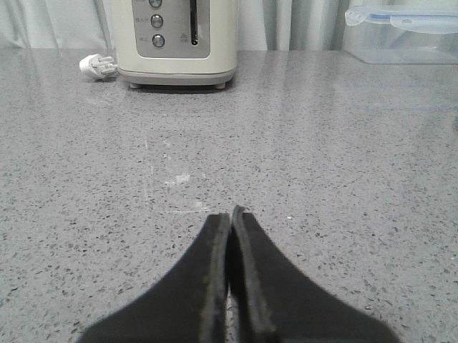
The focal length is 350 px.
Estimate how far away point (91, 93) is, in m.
0.426
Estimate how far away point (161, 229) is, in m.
0.212
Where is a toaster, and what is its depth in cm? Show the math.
Location: (172, 42)
Edge pixels: (115, 44), (235, 44)
Size in pixels = 235 - 115 = 120 px
Physical size: about 13.9 cm
Depth = focal length * physical size / size in pixels = 350 * 13.9 / 120 = 40.5 cm
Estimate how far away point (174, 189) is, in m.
0.249
